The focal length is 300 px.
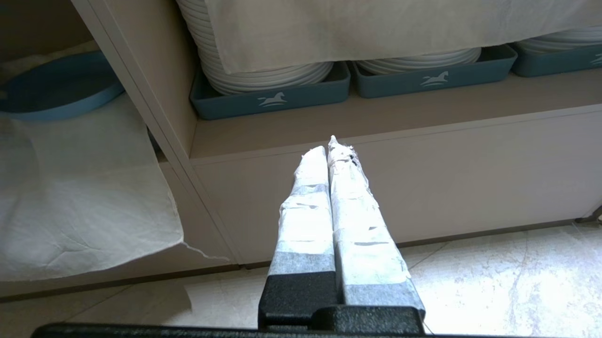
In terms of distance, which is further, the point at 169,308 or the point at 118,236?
the point at 169,308

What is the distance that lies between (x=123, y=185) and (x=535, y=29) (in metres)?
0.68

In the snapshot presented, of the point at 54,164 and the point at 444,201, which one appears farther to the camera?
the point at 444,201

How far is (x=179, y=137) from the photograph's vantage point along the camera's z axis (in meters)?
0.44

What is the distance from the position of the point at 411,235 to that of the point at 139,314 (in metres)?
0.69

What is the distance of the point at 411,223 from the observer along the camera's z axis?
0.69 meters

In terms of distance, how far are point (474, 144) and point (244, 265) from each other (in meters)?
0.59

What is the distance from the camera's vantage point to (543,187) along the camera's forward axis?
0.66 meters

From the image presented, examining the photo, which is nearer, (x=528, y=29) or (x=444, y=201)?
(x=528, y=29)

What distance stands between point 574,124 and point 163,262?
0.87 metres

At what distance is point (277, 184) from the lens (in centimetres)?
53.1

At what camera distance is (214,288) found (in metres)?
0.76

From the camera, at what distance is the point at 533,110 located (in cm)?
48.6

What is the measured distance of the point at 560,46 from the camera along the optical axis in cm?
50.8

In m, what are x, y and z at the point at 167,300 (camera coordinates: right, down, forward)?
(-0.332, 0.323, 0.747)

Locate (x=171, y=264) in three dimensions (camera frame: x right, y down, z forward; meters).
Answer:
(-0.306, 0.222, 0.714)

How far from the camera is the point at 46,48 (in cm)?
58.9

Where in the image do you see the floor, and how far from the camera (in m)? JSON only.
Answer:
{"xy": [493, 272], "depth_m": 0.760}
